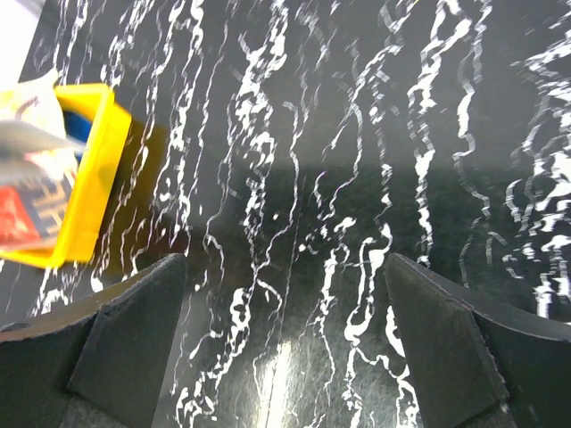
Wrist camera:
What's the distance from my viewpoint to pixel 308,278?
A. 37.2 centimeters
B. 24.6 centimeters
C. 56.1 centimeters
A
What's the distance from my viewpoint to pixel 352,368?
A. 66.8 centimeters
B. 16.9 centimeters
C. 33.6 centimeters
C
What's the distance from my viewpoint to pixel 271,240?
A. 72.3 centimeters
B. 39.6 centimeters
B
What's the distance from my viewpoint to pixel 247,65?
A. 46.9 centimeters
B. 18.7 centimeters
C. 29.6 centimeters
A
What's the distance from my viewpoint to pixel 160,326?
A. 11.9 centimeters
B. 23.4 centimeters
A
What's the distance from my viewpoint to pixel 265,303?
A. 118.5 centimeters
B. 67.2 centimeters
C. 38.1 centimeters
C
